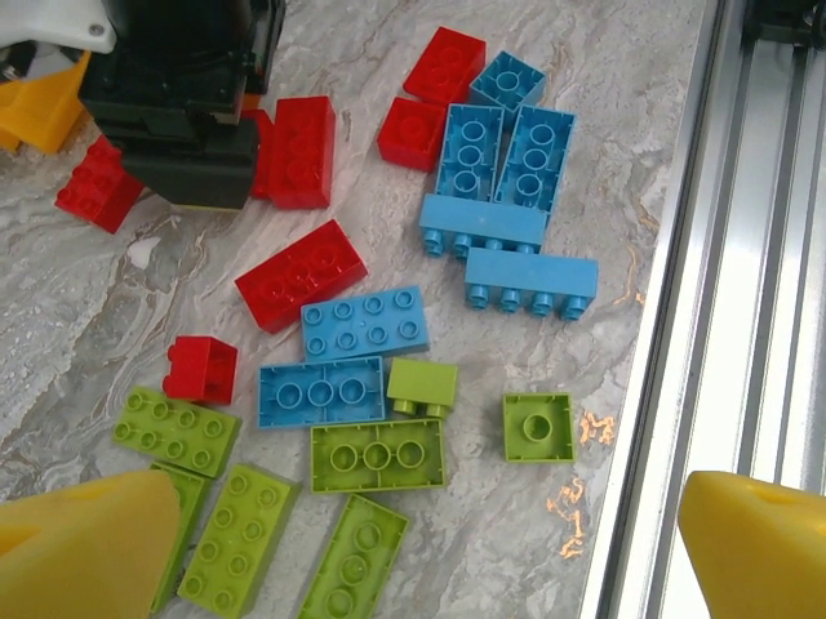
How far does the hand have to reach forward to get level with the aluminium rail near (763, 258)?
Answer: 19.0 cm
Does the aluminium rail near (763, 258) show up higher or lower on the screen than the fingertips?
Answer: higher
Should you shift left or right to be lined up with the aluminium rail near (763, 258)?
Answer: right
